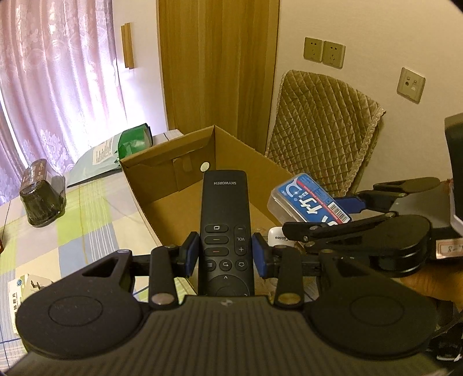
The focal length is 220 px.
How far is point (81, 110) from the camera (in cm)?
109.4
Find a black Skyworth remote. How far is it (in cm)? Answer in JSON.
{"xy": [225, 255], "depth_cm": 14.2}
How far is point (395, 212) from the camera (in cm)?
12.1
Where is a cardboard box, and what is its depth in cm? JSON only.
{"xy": [164, 175], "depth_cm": 42.7}
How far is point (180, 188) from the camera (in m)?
0.473
